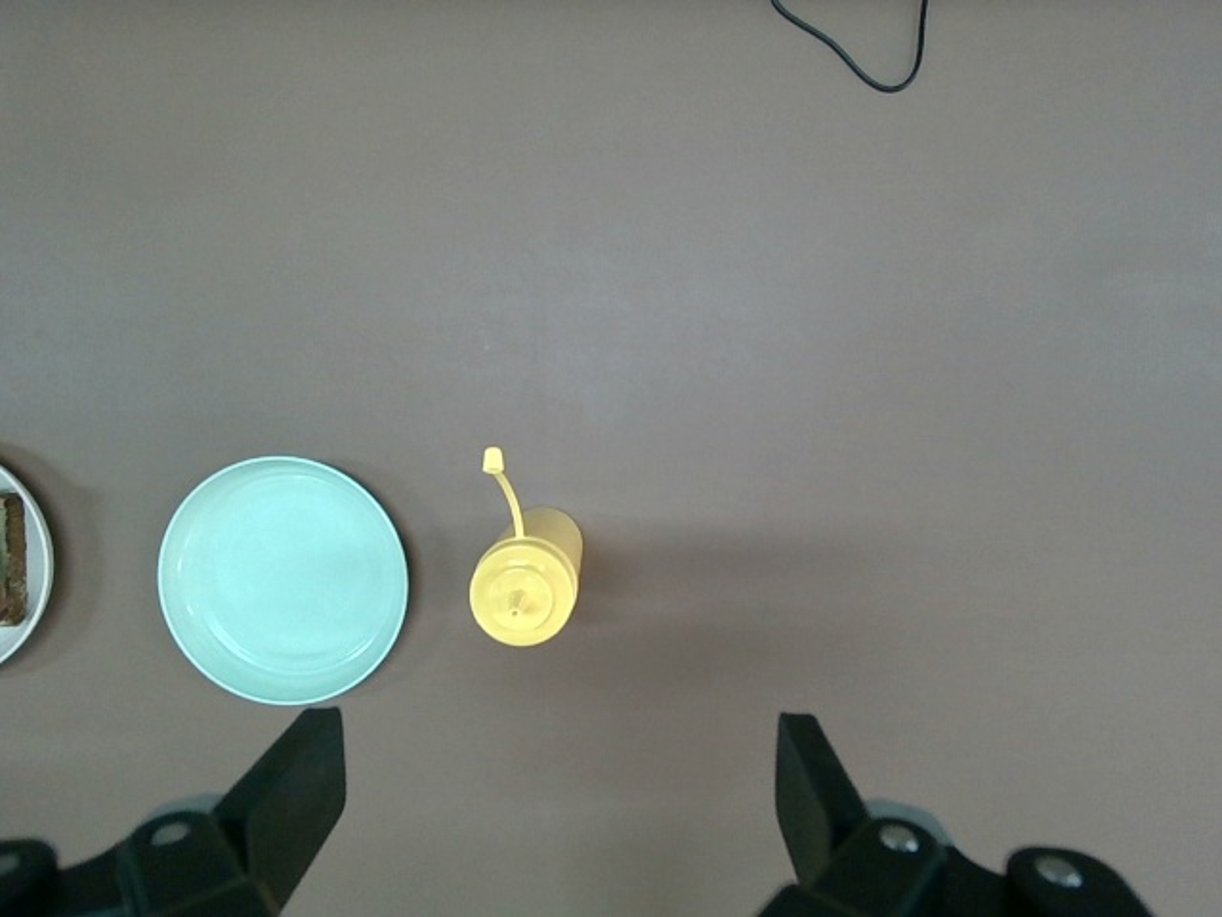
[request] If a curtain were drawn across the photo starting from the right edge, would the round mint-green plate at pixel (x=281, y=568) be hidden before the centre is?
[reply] no
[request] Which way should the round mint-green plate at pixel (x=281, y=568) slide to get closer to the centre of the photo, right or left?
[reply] right
